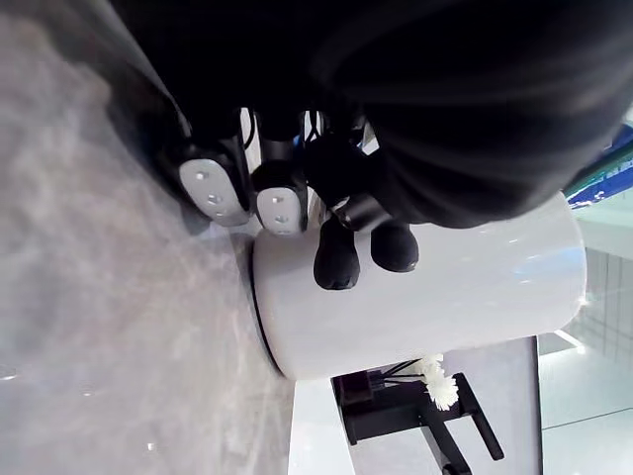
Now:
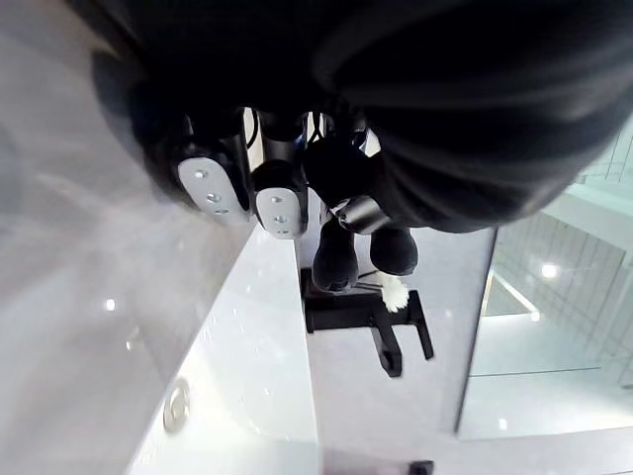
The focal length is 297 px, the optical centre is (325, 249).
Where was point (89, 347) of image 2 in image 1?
out of view
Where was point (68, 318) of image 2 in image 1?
out of view
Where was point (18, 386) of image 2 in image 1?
out of view
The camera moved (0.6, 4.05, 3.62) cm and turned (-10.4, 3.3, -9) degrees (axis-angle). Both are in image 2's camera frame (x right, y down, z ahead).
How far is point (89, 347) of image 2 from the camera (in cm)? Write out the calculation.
Match in image 1: out of view, so can't triangulate
Depth ~ 8.5 cm
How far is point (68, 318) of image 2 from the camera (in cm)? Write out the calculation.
Match in image 1: out of view, so can't triangulate
Depth ~ 7.3 cm
